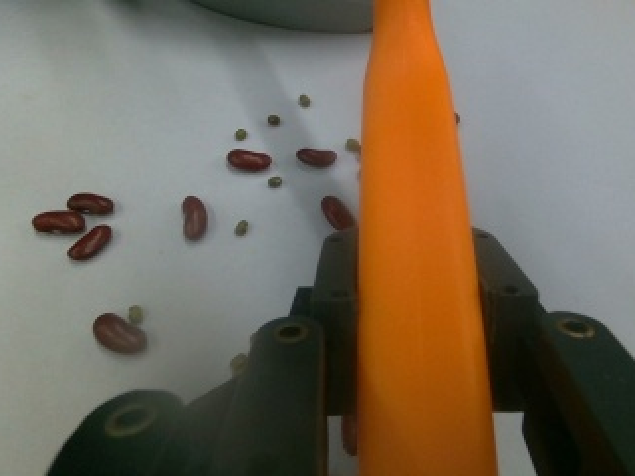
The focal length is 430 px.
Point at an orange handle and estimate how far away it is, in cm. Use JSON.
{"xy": [423, 381], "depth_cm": 6.9}
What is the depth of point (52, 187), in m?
0.152
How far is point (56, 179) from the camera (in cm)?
15.4
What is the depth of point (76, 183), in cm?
15.4
